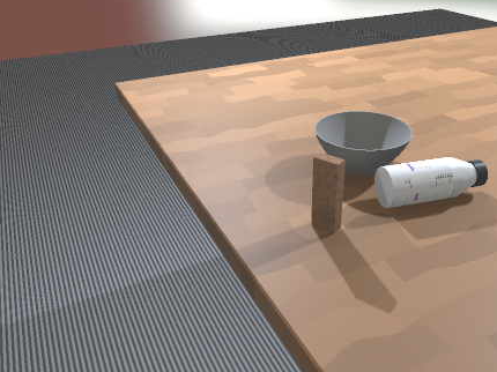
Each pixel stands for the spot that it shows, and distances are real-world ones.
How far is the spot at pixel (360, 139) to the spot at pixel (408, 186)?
15.2cm
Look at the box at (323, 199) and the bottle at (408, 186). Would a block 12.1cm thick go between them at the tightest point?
nope
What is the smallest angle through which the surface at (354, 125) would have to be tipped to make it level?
61 deg
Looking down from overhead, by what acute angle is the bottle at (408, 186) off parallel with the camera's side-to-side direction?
12 deg
